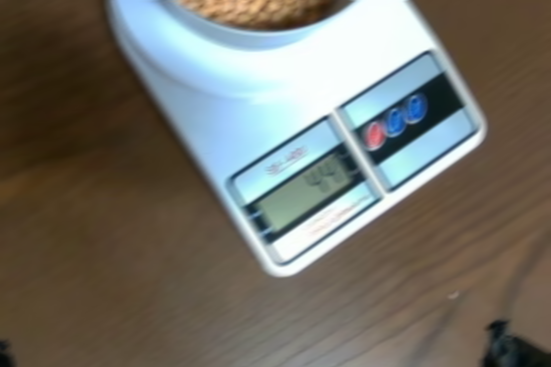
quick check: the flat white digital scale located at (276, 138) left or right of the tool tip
Right.
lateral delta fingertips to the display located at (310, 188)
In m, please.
0.033 m to the right.
